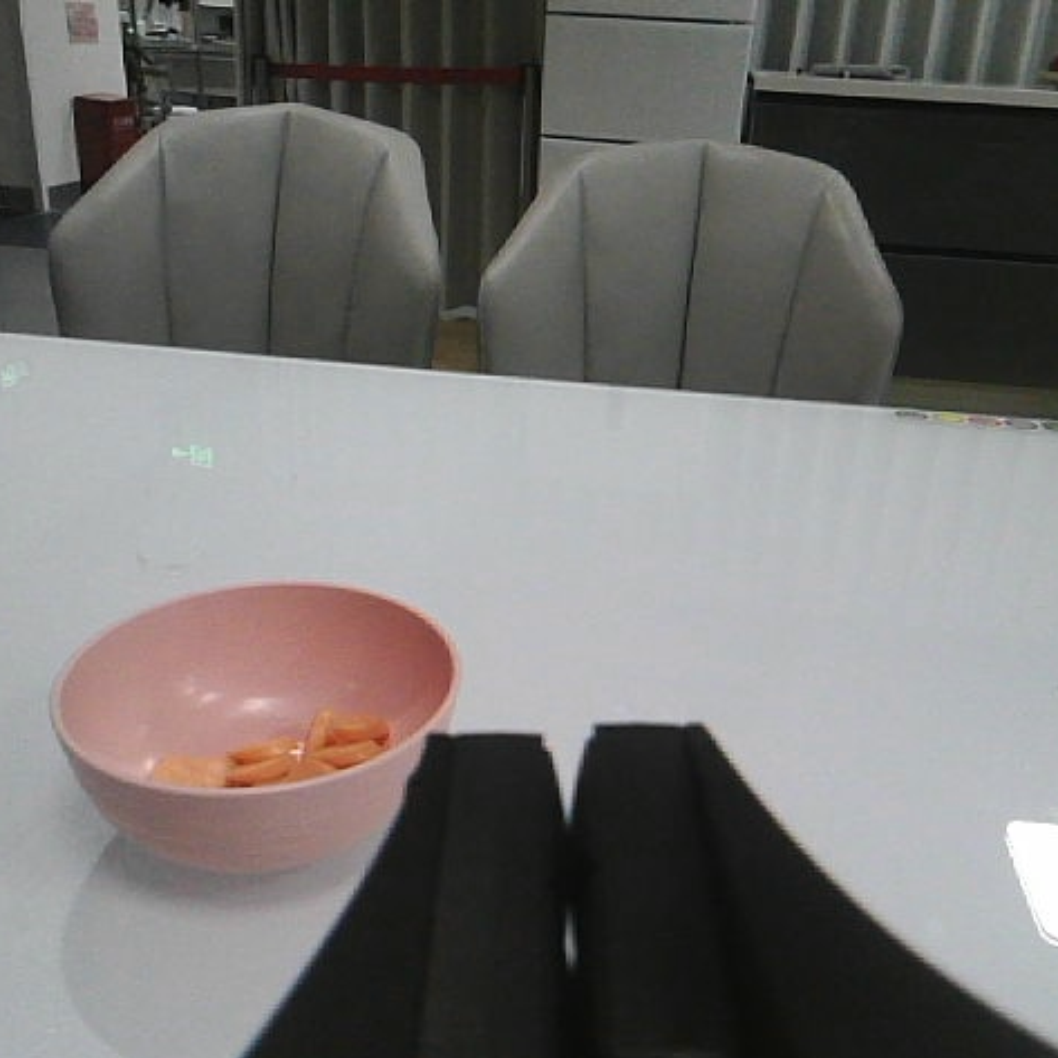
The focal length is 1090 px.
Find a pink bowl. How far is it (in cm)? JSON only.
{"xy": [222, 669], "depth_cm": 42.6}
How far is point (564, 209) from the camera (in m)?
1.285
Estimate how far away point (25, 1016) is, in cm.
31.9
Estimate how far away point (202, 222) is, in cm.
137.3
